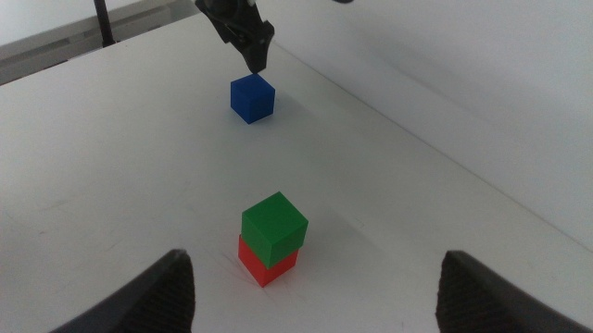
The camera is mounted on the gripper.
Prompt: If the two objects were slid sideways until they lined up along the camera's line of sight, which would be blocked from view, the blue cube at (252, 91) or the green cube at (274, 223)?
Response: the blue cube

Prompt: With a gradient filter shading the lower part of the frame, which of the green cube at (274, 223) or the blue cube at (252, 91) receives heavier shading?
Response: the green cube

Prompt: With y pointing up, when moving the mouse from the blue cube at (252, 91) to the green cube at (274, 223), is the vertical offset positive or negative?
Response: negative

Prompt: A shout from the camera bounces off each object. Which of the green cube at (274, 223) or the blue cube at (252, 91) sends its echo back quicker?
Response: the green cube

